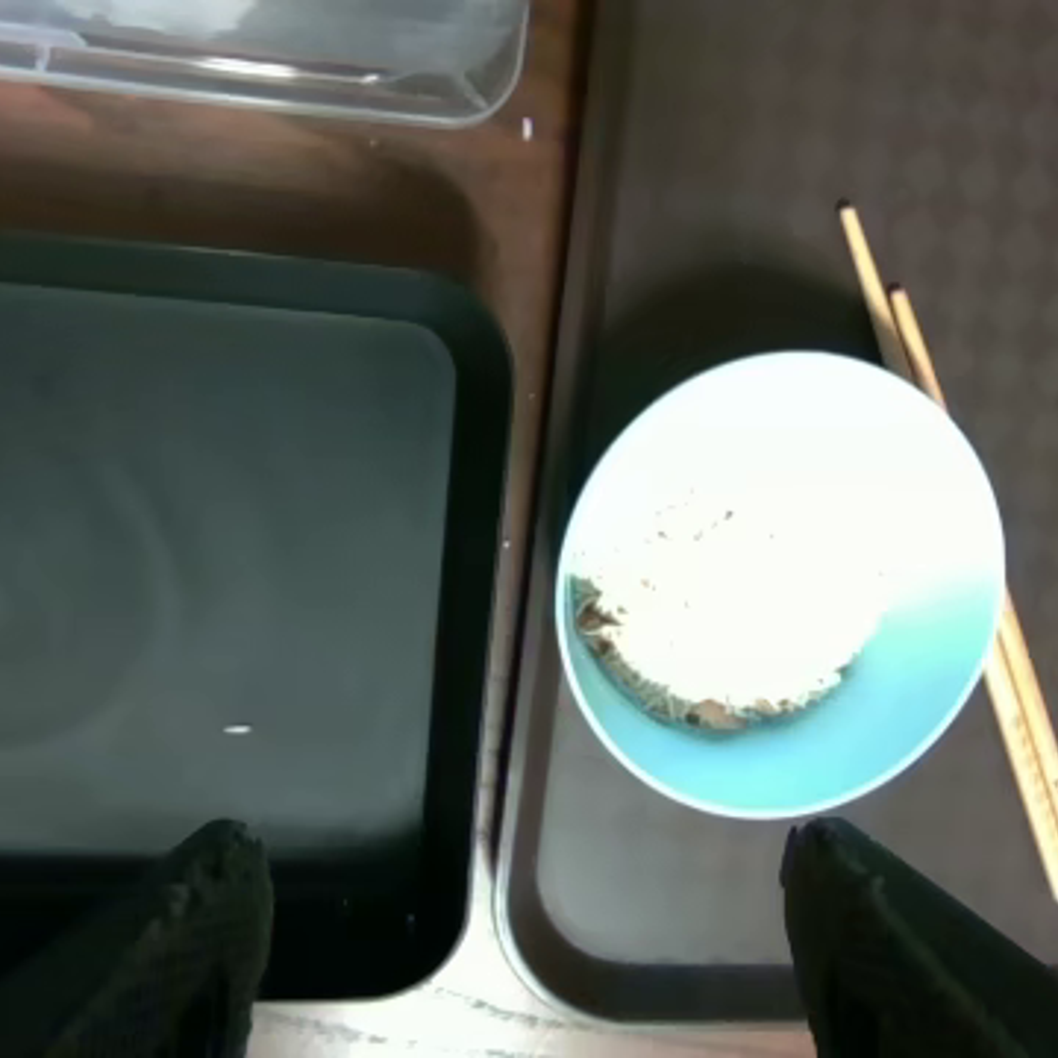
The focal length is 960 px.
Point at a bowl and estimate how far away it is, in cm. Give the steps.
Location: (794, 421)
Edge pixels: (780, 354), (780, 815)
Size in pixels = 815 - 354 = 461 px
Actual size ≈ 12.0 cm
Depth = focal length * actual size / size in pixels = 960 * 12.0 / 461 = 25.0 cm
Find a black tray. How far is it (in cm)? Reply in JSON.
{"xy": [36, 498], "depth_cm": 25.2}
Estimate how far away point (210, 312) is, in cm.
25.2
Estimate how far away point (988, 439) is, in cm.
29.4
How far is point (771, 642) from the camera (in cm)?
27.8
